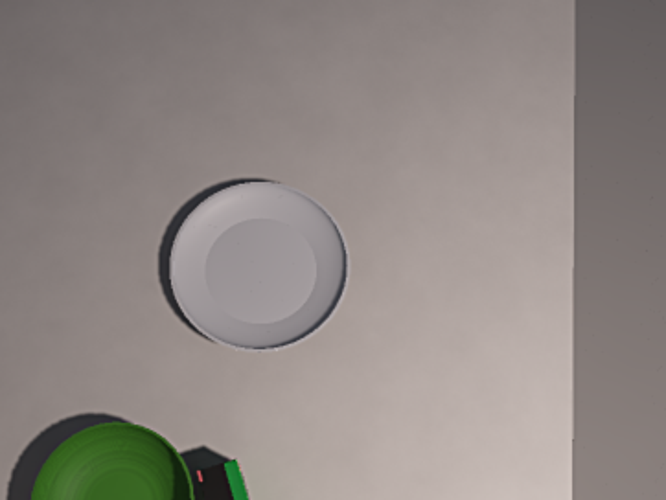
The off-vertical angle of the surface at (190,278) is 67 deg.
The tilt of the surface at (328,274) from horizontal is 21 deg.
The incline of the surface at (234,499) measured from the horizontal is 1 deg.
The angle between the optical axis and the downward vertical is 20 deg.
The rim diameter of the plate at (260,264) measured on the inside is 20 cm.
